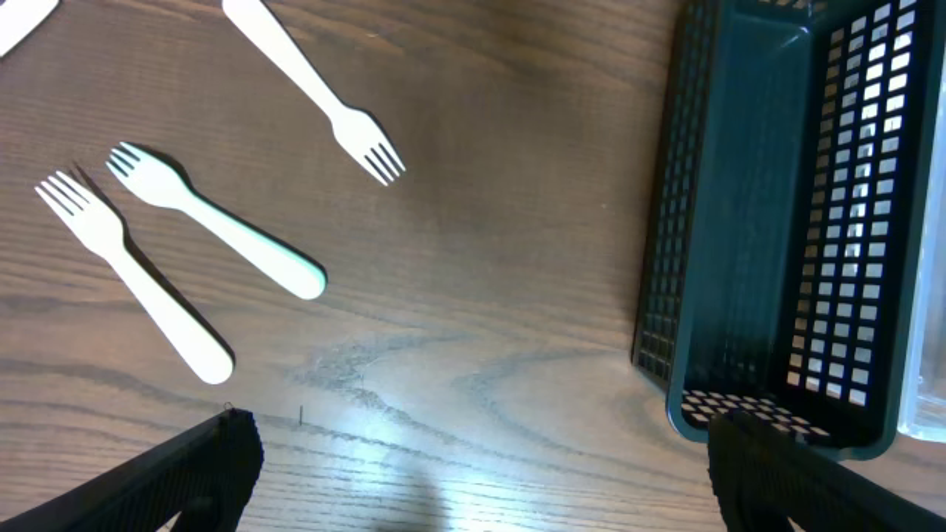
**Question:** To bring the fork seen at <90, 219> to the black basket seen at <806, 79>, should the robot move it toward the left or the right side of the image? Format: JSON
**Answer:** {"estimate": "right"}

**Question:** Which direction in the image, down or up, should the black basket seen at <806, 79> be moved toward the fork seen at <90, 219>? Format: JSON
**Answer:** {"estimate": "down"}

